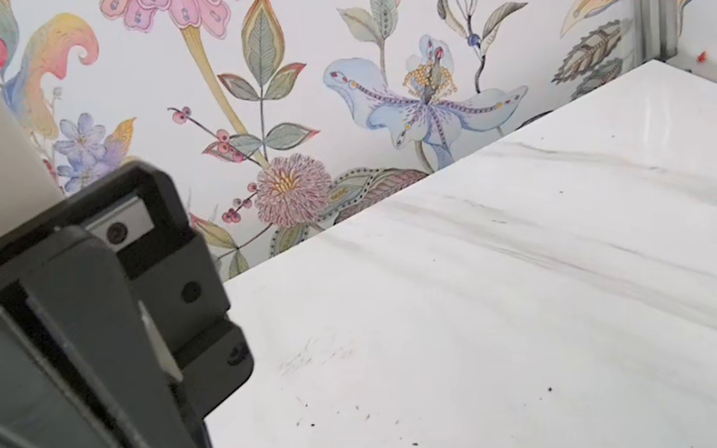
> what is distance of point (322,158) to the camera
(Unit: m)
0.698 m.
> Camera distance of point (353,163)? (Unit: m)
0.711 m.
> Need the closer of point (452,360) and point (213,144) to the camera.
Point (452,360).
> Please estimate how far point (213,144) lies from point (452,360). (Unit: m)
0.345 m.
